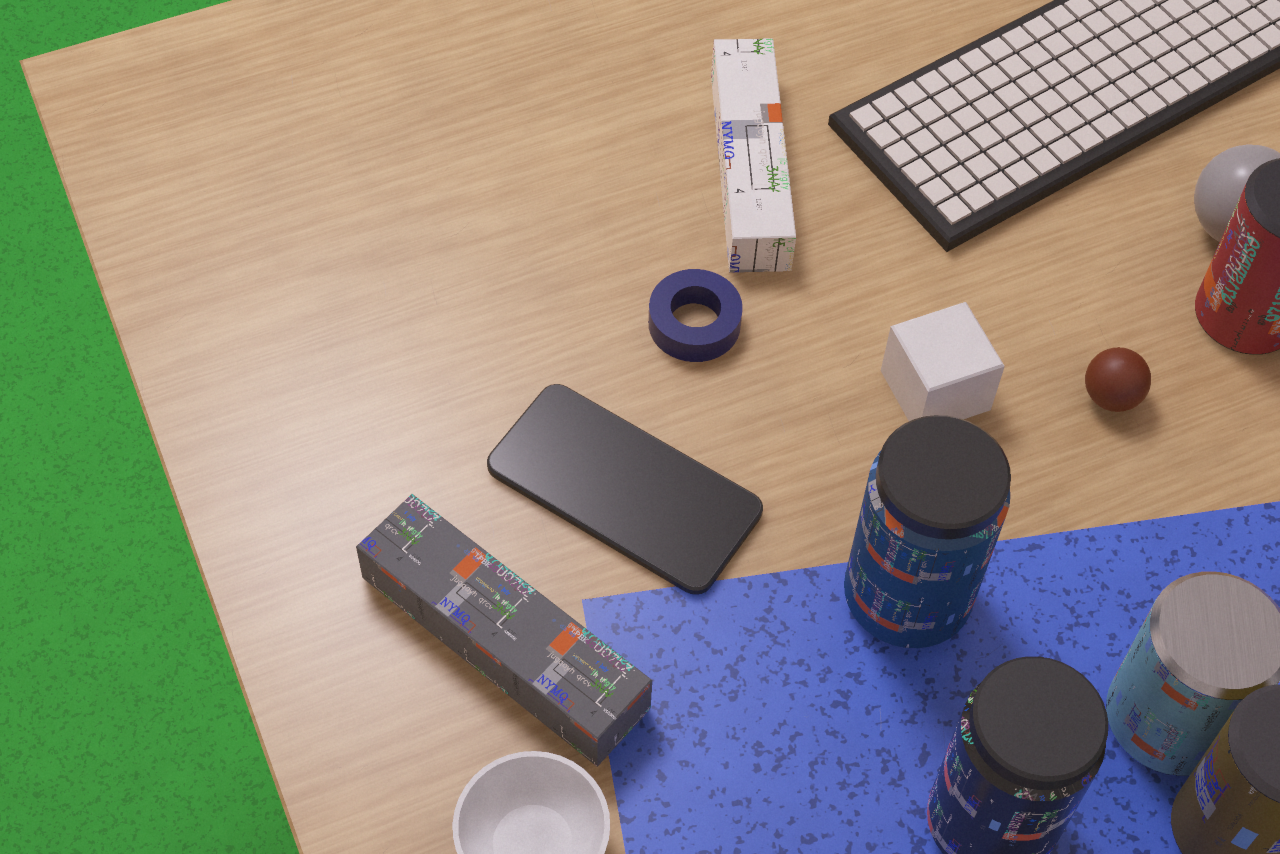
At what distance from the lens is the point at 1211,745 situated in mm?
1011

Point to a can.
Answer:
[1193,668]

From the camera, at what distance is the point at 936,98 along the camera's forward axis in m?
1.329

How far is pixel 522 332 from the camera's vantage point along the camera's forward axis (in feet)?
4.061

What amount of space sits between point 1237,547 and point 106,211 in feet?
2.452

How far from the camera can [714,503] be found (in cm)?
116.4

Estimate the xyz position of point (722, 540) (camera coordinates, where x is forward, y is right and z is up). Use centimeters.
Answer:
(115.1, 4.9, -6.7)

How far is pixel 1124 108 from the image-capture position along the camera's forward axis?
1.328 meters

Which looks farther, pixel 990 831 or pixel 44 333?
pixel 44 333

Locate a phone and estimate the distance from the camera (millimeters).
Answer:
[626,488], 1168 millimeters

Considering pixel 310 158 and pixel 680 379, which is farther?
pixel 310 158

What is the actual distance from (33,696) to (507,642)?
1.151 meters

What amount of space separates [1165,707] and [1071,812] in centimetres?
8.6

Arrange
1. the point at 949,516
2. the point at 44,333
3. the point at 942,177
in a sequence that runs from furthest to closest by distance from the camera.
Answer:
the point at 44,333, the point at 942,177, the point at 949,516

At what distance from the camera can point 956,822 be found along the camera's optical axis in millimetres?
1014

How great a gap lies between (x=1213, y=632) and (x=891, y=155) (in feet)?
1.402

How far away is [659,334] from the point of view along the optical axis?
1222 millimetres

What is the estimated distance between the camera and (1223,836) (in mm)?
1011

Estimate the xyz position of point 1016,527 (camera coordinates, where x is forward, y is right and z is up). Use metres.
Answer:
(1.170, 0.226, -0.060)
